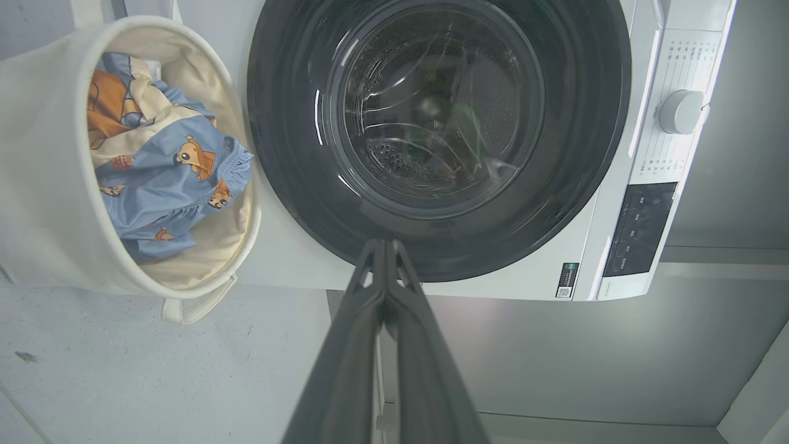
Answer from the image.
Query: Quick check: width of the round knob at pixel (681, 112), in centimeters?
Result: ~5.1 cm
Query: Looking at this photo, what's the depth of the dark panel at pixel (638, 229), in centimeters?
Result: ~44.3 cm
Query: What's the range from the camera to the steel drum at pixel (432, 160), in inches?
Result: ~18.4 in
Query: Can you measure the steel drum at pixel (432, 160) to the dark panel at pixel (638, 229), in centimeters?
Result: ~32.7 cm
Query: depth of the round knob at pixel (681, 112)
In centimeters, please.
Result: ~36.6 cm
